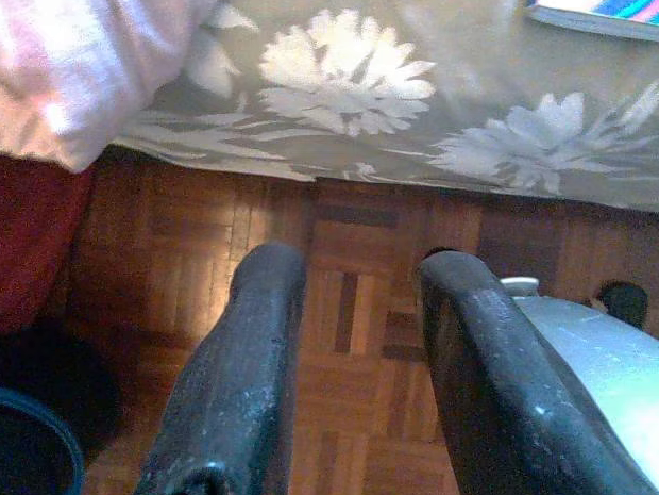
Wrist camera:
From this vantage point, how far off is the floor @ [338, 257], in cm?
Approx. 66.6 centimetres.
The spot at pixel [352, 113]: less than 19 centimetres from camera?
No.
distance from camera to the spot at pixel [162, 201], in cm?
Approx. 66.7 centimetres.
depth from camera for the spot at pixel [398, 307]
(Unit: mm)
Approx. 670 millimetres.
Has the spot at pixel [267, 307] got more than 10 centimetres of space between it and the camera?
No.
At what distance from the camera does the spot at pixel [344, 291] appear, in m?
Approx. 0.671 metres.
